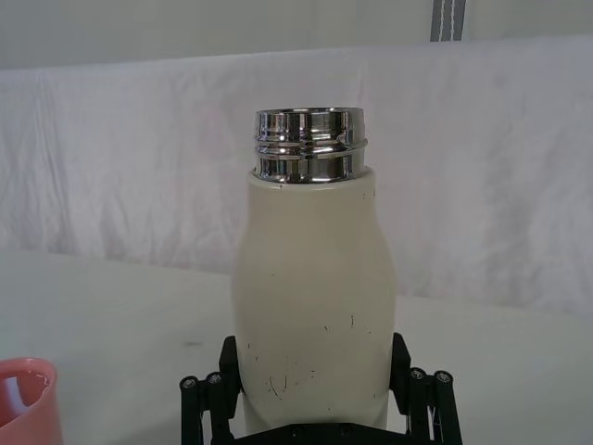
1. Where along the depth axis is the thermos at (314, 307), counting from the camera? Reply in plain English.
Along the camera's viewing axis, the thermos at (314, 307) is 12.1 centimetres out.
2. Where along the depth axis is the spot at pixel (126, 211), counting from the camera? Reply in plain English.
Along the camera's viewing axis, the spot at pixel (126, 211) is 64.5 centimetres out.
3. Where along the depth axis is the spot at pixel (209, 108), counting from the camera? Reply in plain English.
Along the camera's viewing axis, the spot at pixel (209, 108) is 54.1 centimetres out.
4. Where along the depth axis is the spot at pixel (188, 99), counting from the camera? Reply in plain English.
Along the camera's viewing axis, the spot at pixel (188, 99) is 54.8 centimetres out.
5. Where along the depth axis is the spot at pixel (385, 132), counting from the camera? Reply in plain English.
Along the camera's viewing axis, the spot at pixel (385, 132) is 47.5 centimetres out.
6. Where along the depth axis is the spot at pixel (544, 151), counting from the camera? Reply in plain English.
Along the camera's viewing axis, the spot at pixel (544, 151) is 42.8 centimetres out.
